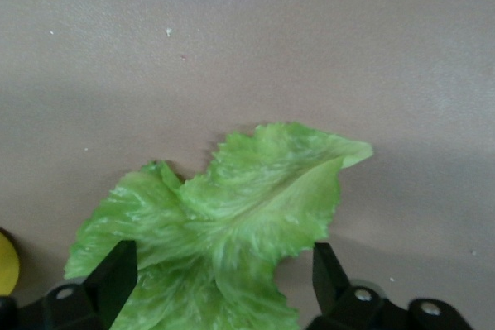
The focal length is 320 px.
Operator: fingertips—the ruffled green lettuce leaf seen at (212, 233) distance? In inches, please. Just the number.
Robot: 0.7
Operator: depth from camera for the yellow bottle seen at (1, 265)
In inches, please. Just the number.
Robot: 6.4
Operator: In order to align with the yellow bottle seen at (1, 265), should the arm translate left or right?
Robot: left
